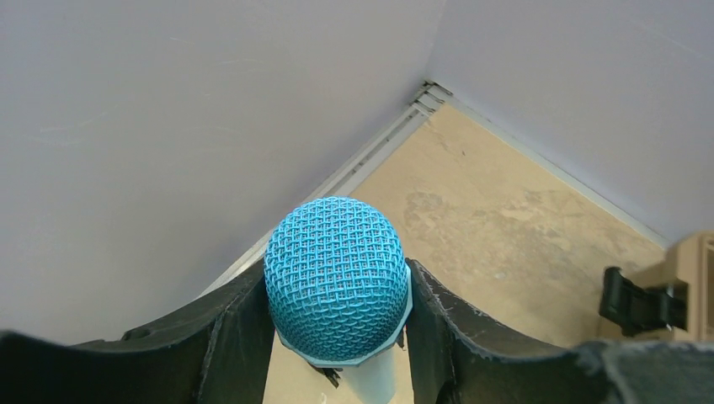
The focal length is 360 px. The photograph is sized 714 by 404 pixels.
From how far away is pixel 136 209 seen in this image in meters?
0.34

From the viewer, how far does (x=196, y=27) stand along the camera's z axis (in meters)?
0.27

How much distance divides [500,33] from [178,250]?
528mm

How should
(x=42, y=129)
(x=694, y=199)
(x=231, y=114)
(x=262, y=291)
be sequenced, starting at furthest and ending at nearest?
(x=694, y=199) > (x=231, y=114) > (x=42, y=129) > (x=262, y=291)

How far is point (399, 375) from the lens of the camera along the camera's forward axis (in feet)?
1.50

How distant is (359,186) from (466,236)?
0.18 metres

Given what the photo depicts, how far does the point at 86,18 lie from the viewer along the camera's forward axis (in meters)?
0.21

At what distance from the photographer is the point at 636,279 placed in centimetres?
43.6

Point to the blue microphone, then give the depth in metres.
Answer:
(337, 269), 0.118 metres

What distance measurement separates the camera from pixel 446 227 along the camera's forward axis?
1.804ft

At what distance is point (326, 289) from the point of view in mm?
114

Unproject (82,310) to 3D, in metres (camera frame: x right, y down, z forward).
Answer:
(-0.287, 0.109, 0.367)

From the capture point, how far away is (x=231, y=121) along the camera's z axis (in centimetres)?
36.4

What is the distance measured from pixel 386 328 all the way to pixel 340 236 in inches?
1.36

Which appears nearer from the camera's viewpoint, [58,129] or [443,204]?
[58,129]

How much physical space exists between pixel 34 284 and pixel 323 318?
32.7cm

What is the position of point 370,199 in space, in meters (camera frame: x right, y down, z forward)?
(0.013, -0.008, 0.565)

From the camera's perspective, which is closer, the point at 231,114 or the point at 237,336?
the point at 237,336
